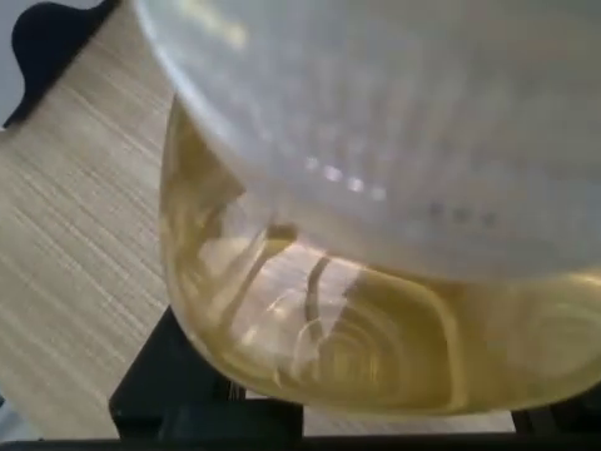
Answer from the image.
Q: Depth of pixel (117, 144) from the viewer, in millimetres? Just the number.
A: 236
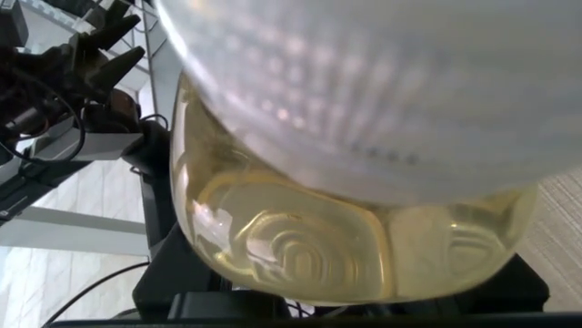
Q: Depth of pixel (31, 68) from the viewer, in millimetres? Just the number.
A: 337
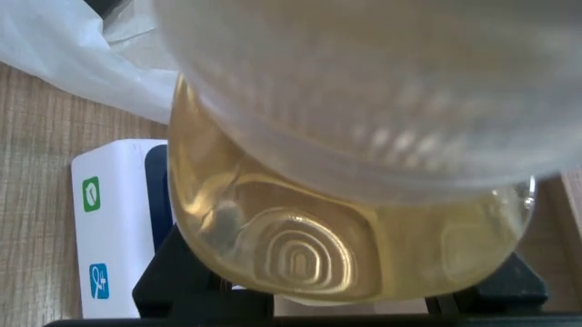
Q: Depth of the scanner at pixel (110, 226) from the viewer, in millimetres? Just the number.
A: 151
